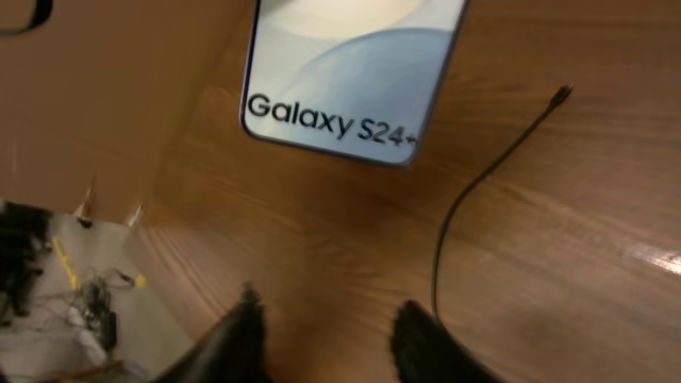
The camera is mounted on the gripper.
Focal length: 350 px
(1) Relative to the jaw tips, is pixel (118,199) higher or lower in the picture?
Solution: In the picture, pixel (118,199) appears higher than the jaw tips.
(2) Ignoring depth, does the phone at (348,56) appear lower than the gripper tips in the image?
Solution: No.
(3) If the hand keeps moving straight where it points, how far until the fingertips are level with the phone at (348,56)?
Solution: Around 2 in forward.
